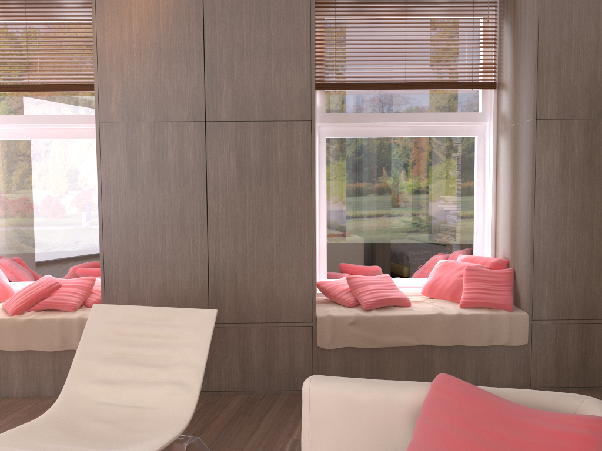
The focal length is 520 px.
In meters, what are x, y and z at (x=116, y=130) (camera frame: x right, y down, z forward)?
(-1.19, -0.61, 3.34)

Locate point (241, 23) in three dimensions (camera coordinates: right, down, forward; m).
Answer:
(-0.38, -1.29, 3.31)

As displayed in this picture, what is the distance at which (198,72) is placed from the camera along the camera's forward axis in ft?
10.9

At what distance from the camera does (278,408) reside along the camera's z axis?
3.24m

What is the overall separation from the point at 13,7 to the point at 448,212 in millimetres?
3626

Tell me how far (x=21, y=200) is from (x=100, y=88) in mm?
1364

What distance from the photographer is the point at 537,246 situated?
3.42 m

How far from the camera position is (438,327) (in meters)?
3.43

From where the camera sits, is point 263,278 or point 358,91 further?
point 358,91

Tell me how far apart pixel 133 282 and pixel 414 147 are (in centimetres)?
231

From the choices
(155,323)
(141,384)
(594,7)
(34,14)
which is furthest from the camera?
(34,14)

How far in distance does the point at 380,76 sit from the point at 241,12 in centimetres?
117

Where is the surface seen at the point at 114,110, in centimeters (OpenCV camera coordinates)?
(-119, -74, 334)

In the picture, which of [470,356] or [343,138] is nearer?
[470,356]

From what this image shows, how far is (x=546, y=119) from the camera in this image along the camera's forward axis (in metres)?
3.39

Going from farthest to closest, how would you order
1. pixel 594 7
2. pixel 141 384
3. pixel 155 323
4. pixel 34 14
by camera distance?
pixel 34 14 > pixel 594 7 > pixel 155 323 > pixel 141 384

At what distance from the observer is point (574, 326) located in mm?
3458

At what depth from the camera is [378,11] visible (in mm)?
3876

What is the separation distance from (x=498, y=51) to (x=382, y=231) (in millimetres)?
1607

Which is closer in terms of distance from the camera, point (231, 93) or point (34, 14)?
point (231, 93)

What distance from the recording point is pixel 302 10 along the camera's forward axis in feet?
10.9

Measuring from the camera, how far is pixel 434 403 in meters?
1.48

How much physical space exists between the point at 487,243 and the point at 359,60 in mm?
1727
